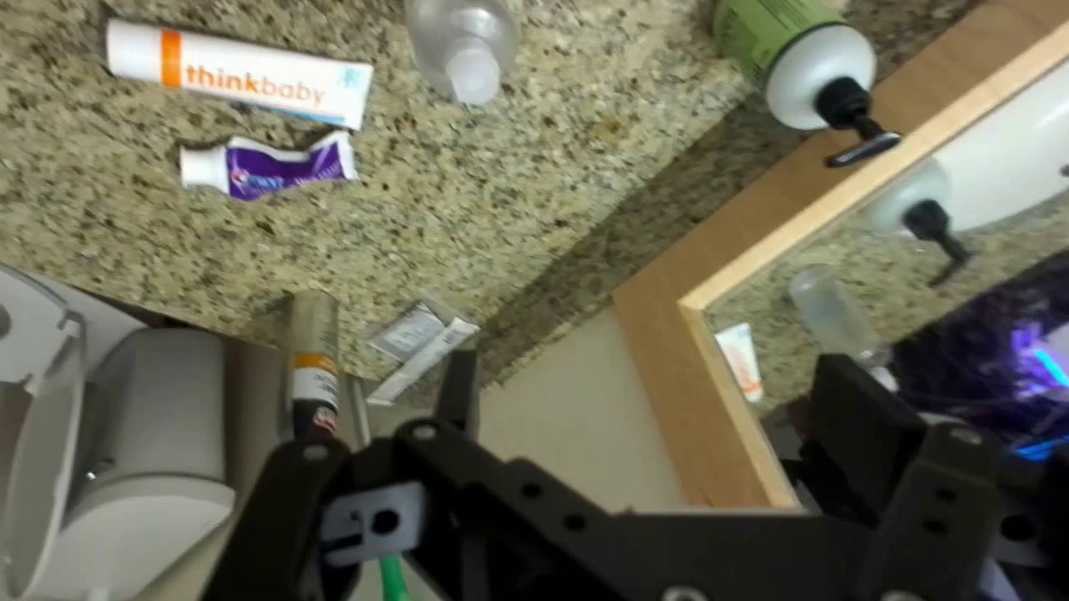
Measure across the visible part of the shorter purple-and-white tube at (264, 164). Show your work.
Actual size ≈ 12.8 cm
Opposite edges: (180, 178), (353, 150)
Size in the image = √((353 - 180)² + (178 - 150)²) = 175 px
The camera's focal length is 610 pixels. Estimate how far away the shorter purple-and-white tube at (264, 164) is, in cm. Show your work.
Distance from the camera = focal length · actual size / size in the image = 610 · 12.8 / 175 = 44.6 cm
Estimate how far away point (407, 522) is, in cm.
11.5
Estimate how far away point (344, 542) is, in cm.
11.0
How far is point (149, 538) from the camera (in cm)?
105.1
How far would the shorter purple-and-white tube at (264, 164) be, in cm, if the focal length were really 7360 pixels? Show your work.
Distance from the camera = focal length · actual size / size in the image = 7360 · 12.8 / 175 = 538.3 cm
